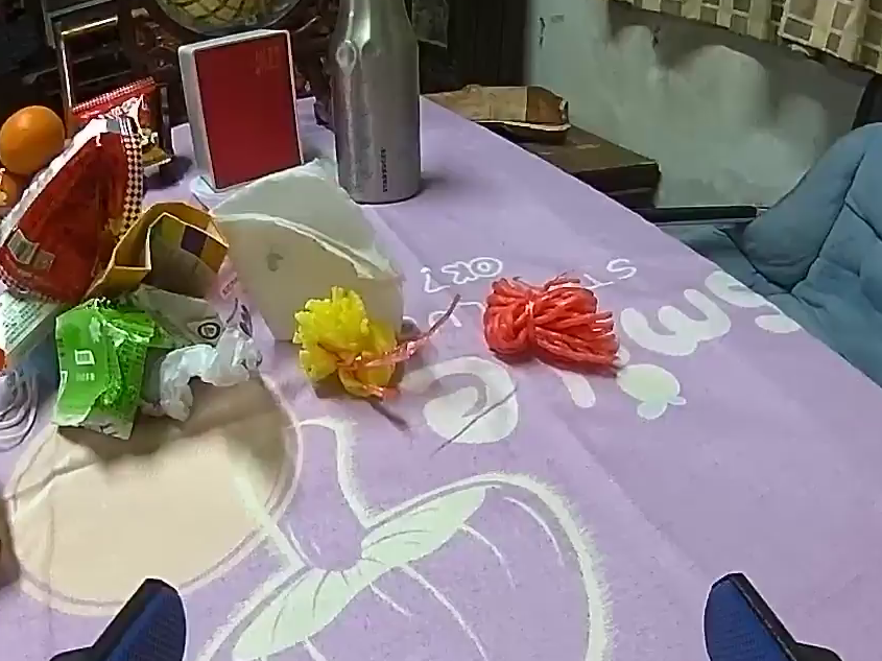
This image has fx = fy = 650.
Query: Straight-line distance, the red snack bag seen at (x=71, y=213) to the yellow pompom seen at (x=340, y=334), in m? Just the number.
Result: 0.169
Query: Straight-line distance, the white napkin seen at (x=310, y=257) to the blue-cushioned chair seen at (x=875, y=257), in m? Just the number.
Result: 0.785
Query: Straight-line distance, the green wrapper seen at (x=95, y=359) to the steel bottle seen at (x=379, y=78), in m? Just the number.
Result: 0.315
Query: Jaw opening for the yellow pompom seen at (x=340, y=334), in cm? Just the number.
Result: 5.7
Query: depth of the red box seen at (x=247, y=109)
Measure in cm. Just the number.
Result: 54.0
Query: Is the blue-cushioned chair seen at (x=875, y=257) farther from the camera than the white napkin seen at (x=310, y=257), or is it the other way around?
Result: blue-cushioned chair
